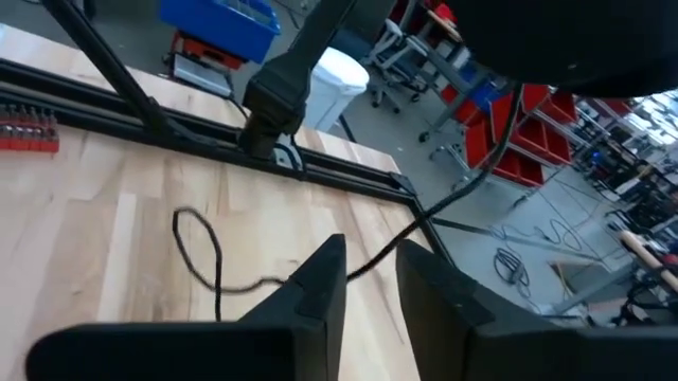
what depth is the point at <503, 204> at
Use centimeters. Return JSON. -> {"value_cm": 352}
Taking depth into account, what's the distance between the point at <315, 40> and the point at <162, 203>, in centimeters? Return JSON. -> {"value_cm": 29}
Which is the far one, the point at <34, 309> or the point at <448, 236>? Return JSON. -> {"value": "point at <448, 236>"}
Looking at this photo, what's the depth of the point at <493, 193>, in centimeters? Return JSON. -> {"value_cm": 360}
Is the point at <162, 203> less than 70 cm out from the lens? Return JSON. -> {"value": true}
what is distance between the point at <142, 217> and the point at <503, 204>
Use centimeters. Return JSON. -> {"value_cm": 367}
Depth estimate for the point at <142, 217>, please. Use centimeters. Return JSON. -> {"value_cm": 39}
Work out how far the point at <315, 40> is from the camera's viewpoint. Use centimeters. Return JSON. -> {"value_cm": 47}
